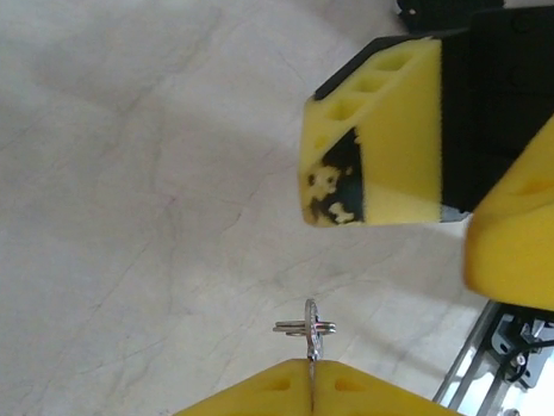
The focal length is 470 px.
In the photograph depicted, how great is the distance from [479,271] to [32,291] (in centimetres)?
31.4

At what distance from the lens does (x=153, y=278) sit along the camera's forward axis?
1.149 ft

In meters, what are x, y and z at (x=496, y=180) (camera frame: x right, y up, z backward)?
(0.072, 0.009, -0.150)

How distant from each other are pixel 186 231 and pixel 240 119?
116 mm

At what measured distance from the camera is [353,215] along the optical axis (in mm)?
120

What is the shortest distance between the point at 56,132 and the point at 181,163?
93 millimetres

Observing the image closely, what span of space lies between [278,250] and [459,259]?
20.0 cm

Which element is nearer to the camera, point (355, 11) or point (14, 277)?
point (14, 277)

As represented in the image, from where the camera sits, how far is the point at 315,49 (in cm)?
48.5

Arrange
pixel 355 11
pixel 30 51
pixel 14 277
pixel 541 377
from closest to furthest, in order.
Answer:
pixel 14 277, pixel 30 51, pixel 541 377, pixel 355 11

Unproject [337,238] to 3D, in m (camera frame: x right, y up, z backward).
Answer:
(0.055, -0.028, -0.421)

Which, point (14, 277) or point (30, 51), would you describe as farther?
point (30, 51)

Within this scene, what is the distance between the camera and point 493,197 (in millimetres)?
78

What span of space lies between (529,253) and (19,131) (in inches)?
14.21

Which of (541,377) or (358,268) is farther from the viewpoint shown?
(541,377)

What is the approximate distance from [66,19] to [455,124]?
0.358 metres

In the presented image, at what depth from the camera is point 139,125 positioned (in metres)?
0.384

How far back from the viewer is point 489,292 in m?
0.078

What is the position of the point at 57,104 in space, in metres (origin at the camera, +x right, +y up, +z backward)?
(-0.166, 0.079, -0.365)

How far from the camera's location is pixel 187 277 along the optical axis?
1.181 feet

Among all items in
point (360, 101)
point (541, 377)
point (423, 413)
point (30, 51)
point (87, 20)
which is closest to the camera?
point (423, 413)

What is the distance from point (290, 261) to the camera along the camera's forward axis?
39.6 centimetres

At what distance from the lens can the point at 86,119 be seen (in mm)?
369
